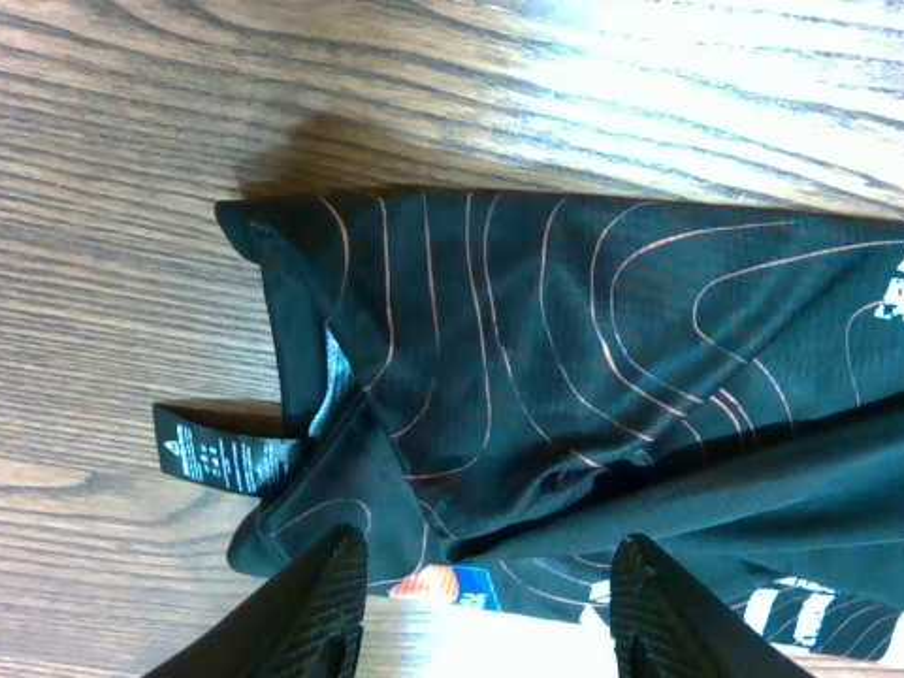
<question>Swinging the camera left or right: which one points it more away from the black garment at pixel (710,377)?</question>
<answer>Left.</answer>
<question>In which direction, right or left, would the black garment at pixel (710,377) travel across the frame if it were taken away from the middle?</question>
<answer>Right.</answer>
